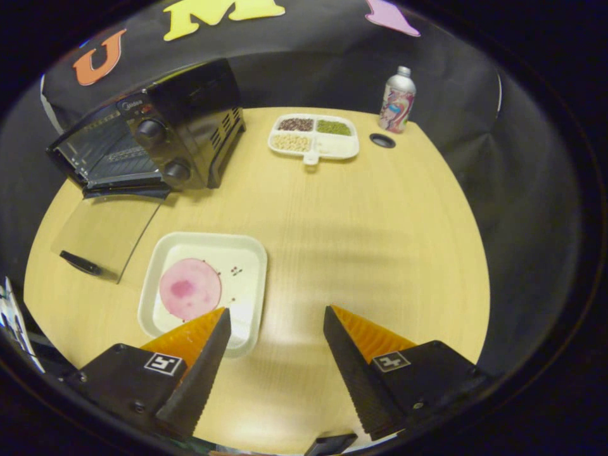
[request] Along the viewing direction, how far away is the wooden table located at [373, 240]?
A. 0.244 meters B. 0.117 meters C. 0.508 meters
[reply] A.
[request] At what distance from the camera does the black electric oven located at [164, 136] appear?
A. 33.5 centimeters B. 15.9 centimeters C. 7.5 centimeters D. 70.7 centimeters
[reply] B.
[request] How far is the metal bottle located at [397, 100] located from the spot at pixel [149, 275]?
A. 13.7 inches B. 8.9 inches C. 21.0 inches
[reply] C.
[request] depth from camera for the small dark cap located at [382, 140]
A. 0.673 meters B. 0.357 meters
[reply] B.
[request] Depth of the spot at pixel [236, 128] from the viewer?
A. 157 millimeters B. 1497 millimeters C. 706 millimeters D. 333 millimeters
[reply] D.
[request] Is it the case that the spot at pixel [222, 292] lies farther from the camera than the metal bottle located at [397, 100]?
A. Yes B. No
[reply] B.
